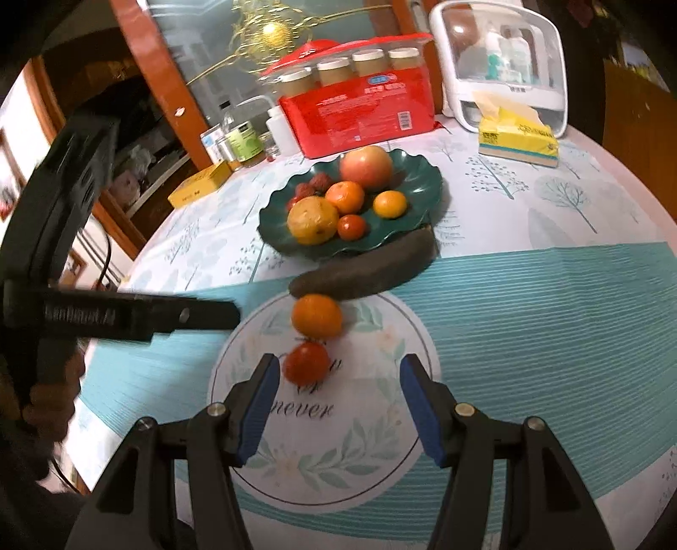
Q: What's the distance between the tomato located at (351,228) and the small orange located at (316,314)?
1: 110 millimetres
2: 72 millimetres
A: 1
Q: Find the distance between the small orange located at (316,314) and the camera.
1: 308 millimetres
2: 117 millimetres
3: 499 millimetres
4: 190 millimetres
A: 4
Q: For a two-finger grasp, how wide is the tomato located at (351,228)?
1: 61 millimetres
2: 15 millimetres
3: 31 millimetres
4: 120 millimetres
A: 3
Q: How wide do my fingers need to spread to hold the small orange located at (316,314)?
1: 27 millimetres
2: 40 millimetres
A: 2
